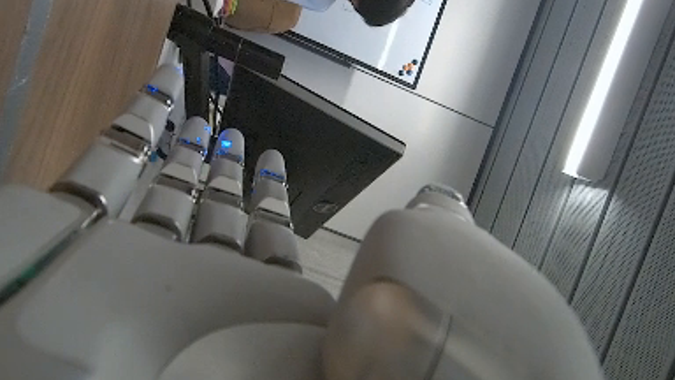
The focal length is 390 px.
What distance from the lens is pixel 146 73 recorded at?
409 mm

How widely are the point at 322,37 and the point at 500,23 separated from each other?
3.667 feet

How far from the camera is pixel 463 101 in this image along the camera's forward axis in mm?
2382

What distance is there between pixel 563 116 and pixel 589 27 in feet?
1.433

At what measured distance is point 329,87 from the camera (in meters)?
2.135

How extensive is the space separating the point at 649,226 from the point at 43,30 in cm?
184.4

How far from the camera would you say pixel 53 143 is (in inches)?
10.32

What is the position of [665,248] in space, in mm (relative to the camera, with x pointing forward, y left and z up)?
(1465, -1088, -172)

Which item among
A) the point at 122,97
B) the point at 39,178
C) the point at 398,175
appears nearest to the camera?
the point at 39,178

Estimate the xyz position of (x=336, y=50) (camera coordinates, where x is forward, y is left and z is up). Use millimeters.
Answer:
(1964, 12, 670)

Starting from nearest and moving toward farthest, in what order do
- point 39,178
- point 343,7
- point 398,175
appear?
point 39,178
point 343,7
point 398,175

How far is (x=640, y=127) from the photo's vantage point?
5.408ft

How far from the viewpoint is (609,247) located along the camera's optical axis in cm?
164.1

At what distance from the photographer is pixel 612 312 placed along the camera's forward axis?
1569 millimetres

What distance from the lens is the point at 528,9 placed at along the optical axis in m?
2.363

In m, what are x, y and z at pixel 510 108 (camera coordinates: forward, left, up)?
(2.368, -0.993, 0.452)

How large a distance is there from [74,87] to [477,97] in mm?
2404

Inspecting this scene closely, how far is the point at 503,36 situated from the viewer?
92.86 inches

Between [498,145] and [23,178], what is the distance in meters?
2.437

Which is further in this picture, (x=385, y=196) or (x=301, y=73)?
(x=385, y=196)

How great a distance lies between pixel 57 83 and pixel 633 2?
81.82 inches

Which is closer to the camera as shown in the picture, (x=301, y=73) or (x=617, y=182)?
(x=617, y=182)

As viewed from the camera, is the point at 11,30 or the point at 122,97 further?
the point at 122,97
